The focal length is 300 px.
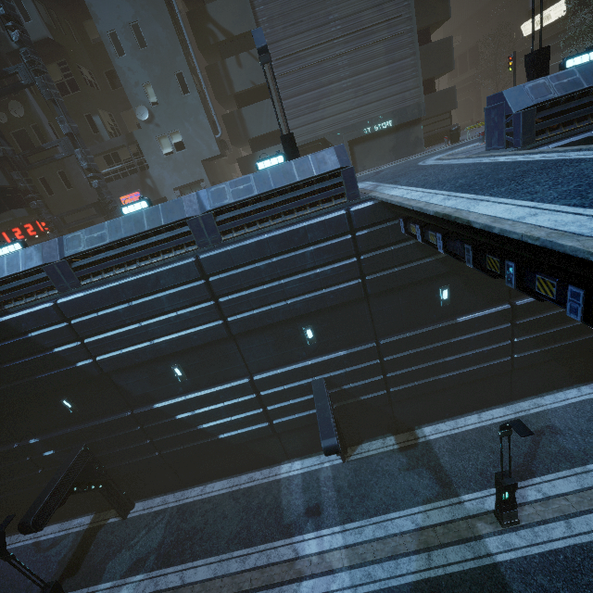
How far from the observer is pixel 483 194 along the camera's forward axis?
264 inches

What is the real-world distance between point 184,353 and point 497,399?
15.6 m

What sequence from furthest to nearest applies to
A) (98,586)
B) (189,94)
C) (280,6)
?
(189,94) → (280,6) → (98,586)

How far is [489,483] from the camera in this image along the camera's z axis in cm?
1234

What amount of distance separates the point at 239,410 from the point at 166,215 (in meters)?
9.30

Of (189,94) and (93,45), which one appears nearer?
(189,94)

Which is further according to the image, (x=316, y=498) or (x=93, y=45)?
(x=93, y=45)

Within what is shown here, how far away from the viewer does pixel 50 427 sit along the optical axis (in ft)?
46.9

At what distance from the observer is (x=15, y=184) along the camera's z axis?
19328mm

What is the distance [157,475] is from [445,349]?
16197 millimetres

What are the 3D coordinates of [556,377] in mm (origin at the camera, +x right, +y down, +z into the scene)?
(12991, 4052, 14820)

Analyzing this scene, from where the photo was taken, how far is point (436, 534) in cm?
1133

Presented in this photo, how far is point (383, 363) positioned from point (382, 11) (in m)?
20.2

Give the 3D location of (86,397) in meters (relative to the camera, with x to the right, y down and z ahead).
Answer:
(-9.71, 4.65, 13.72)

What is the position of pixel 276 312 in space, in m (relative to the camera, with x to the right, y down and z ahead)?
(-0.83, 0.67, 12.34)

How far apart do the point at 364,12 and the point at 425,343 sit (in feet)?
63.3

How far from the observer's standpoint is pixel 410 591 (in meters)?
10.1

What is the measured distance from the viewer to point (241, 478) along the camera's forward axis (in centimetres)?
1595

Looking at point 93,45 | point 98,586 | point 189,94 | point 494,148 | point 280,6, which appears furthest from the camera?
point 93,45

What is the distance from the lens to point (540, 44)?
11781mm

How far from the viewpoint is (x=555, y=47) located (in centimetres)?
2912

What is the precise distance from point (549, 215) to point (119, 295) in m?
13.0

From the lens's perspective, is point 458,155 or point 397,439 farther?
point 397,439
